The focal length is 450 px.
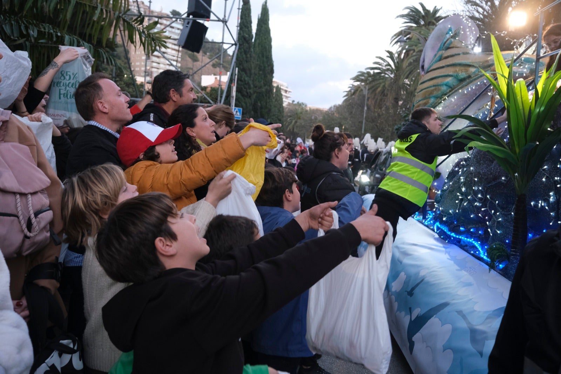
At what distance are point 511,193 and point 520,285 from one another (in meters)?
1.92

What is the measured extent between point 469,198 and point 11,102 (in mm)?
3501

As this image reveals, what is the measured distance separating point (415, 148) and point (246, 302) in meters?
3.08

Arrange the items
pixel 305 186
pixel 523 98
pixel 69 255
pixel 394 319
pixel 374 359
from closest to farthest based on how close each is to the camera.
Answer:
pixel 374 359 → pixel 69 255 → pixel 523 98 → pixel 394 319 → pixel 305 186

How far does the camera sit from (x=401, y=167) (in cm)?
420

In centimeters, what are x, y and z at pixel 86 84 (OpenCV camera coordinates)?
(-135, -71, 309)

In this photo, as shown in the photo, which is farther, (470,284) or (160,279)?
(470,284)

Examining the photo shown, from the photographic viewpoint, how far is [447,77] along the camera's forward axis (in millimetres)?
6855

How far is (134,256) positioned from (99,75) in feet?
6.57

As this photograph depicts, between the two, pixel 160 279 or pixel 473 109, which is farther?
pixel 473 109

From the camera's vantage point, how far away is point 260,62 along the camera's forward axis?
1487 inches

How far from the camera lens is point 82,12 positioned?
5555 mm

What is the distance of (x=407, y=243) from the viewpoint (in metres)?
4.14

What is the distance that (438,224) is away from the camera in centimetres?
425

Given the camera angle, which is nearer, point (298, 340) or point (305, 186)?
point (298, 340)

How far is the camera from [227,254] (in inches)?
83.6

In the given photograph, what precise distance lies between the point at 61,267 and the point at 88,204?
431 millimetres

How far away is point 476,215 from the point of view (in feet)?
11.6

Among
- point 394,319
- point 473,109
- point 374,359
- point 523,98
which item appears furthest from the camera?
point 473,109

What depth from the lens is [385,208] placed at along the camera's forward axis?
4207mm

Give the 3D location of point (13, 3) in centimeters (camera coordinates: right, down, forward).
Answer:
(-300, -206, 501)

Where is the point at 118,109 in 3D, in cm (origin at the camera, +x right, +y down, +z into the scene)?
(-111, -53, 306)

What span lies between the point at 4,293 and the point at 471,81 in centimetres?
612
